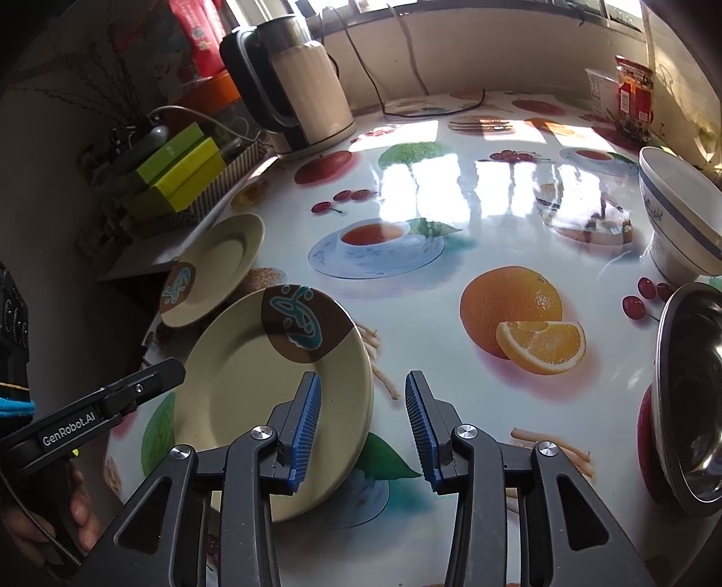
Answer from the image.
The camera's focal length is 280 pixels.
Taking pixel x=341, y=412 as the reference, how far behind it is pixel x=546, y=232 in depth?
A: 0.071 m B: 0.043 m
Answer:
B: 0.043 m
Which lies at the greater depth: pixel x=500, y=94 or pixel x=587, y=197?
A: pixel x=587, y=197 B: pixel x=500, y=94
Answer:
B: pixel x=500, y=94
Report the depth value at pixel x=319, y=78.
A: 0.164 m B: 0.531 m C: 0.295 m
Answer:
C: 0.295 m
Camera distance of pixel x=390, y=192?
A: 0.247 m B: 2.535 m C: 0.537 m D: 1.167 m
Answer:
A: 0.247 m
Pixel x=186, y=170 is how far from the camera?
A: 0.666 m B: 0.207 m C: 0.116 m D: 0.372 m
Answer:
D: 0.372 m
